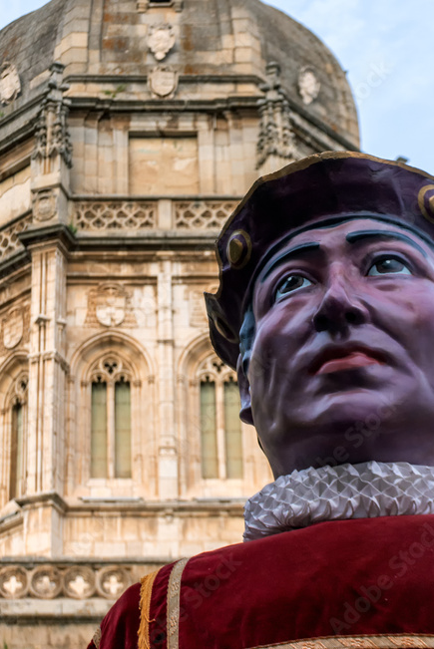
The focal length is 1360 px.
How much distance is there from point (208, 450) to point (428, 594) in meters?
21.9

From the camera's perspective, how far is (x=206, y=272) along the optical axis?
2614 centimetres

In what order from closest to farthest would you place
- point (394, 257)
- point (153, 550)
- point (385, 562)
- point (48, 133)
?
point (385, 562) → point (394, 257) → point (153, 550) → point (48, 133)

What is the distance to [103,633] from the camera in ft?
11.8

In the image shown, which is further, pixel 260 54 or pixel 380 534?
pixel 260 54

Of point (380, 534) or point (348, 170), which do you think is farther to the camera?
point (348, 170)

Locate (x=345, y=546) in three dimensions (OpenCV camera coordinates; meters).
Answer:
(0.31, 0.53, 3.28)

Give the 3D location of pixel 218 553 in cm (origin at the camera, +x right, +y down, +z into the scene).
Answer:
(1, 59, 355)

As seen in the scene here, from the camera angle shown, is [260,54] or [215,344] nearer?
[215,344]

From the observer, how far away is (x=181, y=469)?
2456 centimetres

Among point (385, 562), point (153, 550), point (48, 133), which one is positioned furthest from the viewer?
point (48, 133)

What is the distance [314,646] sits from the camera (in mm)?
3122

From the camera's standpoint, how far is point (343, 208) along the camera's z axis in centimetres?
402

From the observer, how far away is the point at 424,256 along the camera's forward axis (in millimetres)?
3944

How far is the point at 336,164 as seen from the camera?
397cm

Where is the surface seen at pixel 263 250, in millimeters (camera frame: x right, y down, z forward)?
(143, -225, 4145)

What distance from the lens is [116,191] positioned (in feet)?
90.7

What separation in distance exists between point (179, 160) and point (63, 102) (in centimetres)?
266

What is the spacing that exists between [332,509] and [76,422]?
21.8 meters

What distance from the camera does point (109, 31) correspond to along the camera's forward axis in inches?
1199

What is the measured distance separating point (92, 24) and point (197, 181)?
17.6 ft

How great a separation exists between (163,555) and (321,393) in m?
16.9

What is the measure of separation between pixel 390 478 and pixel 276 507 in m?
0.33
